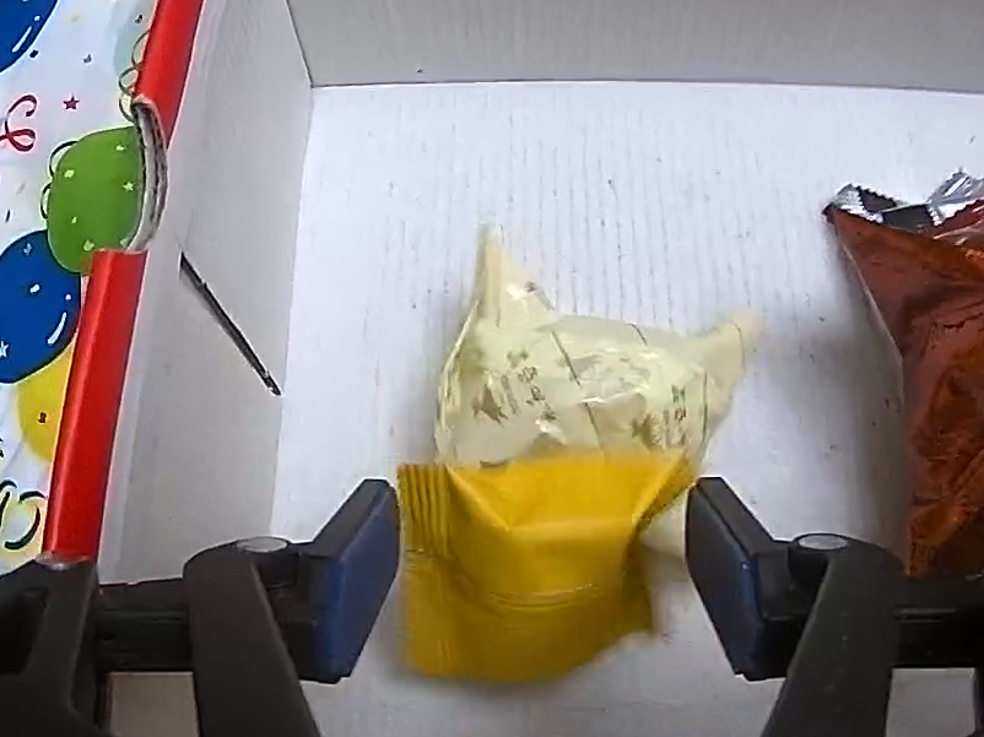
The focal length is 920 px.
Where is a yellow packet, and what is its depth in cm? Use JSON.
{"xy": [536, 380], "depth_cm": 18.7}
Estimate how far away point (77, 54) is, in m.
0.283
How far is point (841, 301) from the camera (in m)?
0.245
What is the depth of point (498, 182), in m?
0.261
